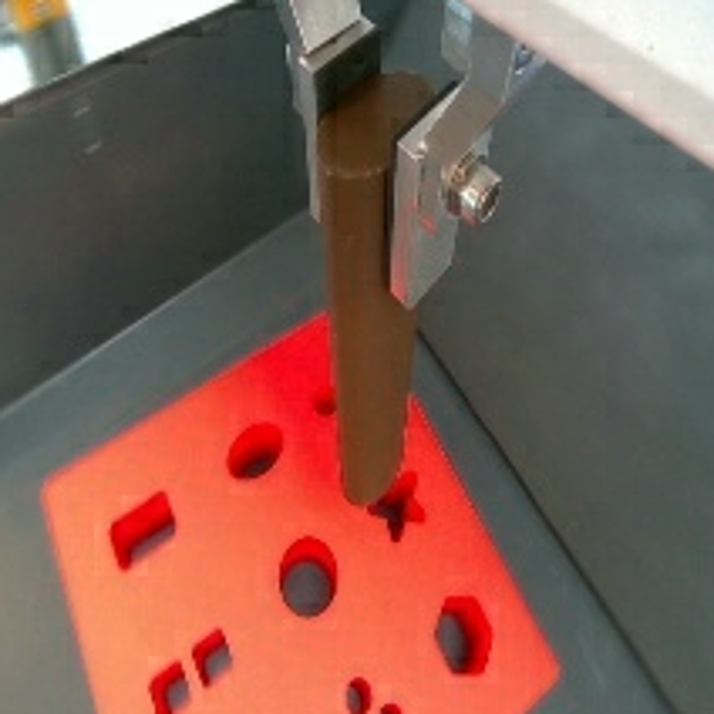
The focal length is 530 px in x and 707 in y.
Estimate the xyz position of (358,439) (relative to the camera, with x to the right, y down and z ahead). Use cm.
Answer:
(0.1, 2.4, 20.2)

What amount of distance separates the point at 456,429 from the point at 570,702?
0.16 meters

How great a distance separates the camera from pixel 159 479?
32.7cm

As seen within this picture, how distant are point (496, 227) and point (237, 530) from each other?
0.828 feet

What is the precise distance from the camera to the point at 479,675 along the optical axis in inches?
12.08

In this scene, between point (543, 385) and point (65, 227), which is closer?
point (65, 227)

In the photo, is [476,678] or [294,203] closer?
[476,678]

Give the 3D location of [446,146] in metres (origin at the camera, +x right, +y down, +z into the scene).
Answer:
(0.019, -0.034, 0.111)

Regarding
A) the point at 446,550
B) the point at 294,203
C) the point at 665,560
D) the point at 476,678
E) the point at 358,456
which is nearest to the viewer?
the point at 358,456

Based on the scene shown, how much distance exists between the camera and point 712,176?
1.087 feet

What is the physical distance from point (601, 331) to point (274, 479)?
0.780ft

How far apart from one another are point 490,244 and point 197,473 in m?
0.25

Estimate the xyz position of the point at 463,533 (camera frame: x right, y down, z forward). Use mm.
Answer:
(67, 84, 337)

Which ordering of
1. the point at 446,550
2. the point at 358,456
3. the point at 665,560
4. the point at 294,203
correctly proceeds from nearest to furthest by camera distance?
the point at 358,456, the point at 446,550, the point at 665,560, the point at 294,203

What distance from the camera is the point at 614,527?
1.210 ft

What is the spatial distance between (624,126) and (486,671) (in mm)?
283

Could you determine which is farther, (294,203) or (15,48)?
(294,203)

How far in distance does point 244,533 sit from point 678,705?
0.977 feet

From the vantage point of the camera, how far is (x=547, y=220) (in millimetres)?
385

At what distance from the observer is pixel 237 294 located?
440 millimetres

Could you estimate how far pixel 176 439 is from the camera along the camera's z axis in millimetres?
337

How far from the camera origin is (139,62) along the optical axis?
333mm

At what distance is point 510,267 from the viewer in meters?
0.40
